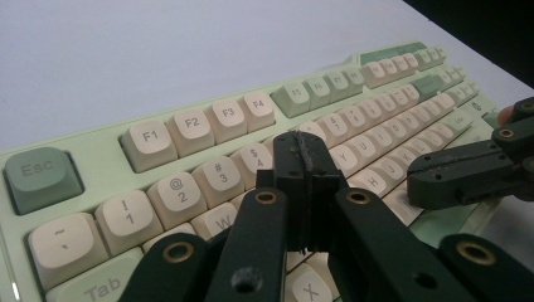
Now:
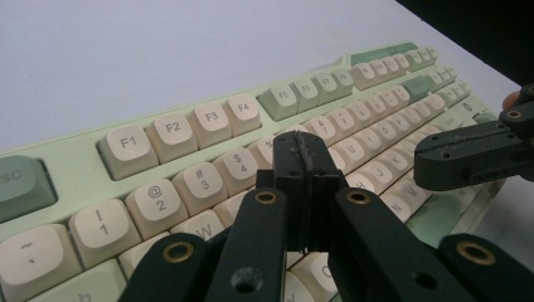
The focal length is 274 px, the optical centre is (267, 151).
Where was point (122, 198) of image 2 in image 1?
[145, 189]
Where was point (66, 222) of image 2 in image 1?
[93, 211]
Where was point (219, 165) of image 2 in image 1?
[237, 159]
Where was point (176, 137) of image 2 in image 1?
[195, 132]
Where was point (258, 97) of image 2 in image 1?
[272, 94]
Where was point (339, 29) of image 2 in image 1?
[347, 29]
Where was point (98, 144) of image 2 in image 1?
[121, 137]
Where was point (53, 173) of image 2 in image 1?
[79, 164]
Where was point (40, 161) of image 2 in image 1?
[67, 153]
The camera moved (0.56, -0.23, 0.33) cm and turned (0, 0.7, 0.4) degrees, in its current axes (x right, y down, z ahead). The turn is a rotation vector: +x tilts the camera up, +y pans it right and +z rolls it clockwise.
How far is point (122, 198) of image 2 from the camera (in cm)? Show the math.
In image 1: (145, 189)
Lens distortion: small
Without the rotation = (145, 189) rotated by (0, -0.7, -0.4) degrees = (141, 190)
Disparity in x = 141 - 122 = 19 px
Pixels from centre = 141 - 267 = -126 px
Depth = (focal length · move right - pixels from centre · move ahead) / disparity = (274 · 0.56 - (-126) · 0.33) / 19 = (153.44 - (-41.58)) / 19 = 195.02 / 19 = 10.3 cm
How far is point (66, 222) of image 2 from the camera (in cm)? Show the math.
In image 1: (93, 211)
Lens distortion: small
Without the rotation = (93, 211) rotated by (0, -0.7, -0.4) degrees = (89, 213)
Disparity in x = 89 - 66 = 23 px
Pixels from centre = 89 - 267 = -178 px
Depth = (focal length · move right - pixels from centre · move ahead) / disparity = (274 · 0.56 - (-178) · 0.33) / 23 = (153.44 - (-58.74)) / 23 = 212.18 / 23 = 9.2 cm
